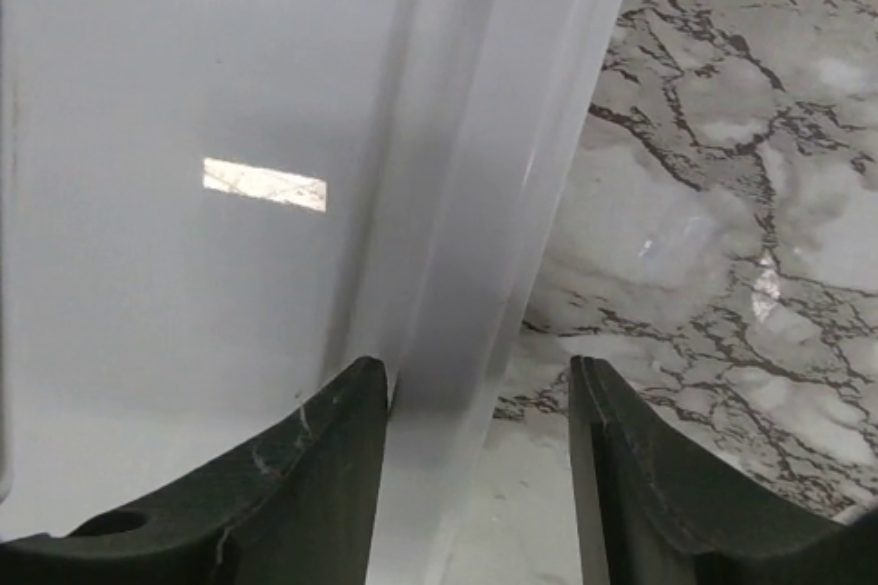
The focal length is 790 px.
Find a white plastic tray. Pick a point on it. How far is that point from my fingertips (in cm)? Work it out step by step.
Where the fingertips would meet: pixel (481, 375), depth: about 14.9 cm
White plastic tray: pixel (312, 4), depth: about 12.6 cm
Ahead = object depth - fingertip depth = 12.6 - 14.9 = -2.3 cm
Right of the fingertips: about -2.6 cm
Down from the fingertips: about -6.3 cm
Total distance = sqrt(ahead^2 + right^2 + down^2) = sqrt((-2.3)^2 + (-2.6)^2 + (-6.3)^2) = 7.2 cm
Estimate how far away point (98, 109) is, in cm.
13.1
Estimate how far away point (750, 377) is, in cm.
16.6
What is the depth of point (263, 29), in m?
0.128
